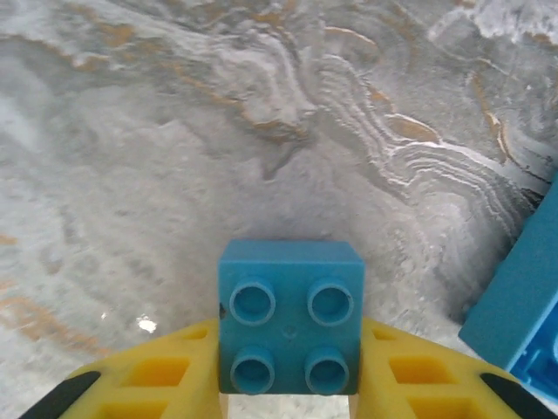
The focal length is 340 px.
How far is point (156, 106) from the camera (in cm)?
8.9
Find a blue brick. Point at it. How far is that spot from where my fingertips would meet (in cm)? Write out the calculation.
Where the fingertips would meet: pixel (288, 338), depth ≈ 9.3 cm
Blue brick: pixel (291, 294), depth ≈ 7.5 cm
Ahead = object depth − fingertip depth = 7.5 − 9.3 = -1.8 cm
Right of the fingertips ≈ 0.1 cm
Down from the fingertips ≈ -1.7 cm
Straight-line distance = √(ahead² + right² + down²) = √((-1.8)² + 0.1² + (-1.7)²) = 2.5 cm
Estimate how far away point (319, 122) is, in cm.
9.3
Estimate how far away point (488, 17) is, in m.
0.092
